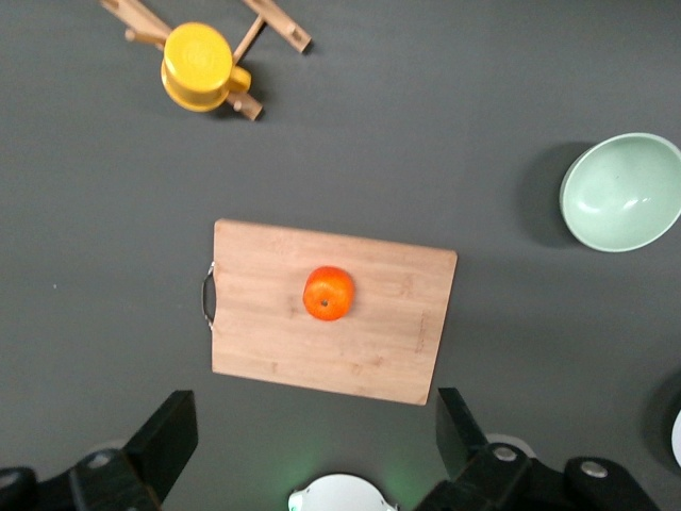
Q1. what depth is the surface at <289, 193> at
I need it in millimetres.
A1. Approximately 556 millimetres.

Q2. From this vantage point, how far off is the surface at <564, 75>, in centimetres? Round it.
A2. Approximately 49 centimetres.

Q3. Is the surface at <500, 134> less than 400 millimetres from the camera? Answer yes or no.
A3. No

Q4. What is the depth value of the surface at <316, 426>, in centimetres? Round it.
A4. Roughly 65 centimetres.

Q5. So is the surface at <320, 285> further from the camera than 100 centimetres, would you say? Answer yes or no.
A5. No

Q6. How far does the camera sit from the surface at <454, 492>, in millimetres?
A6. The camera is 84 millimetres from the surface at <454, 492>.

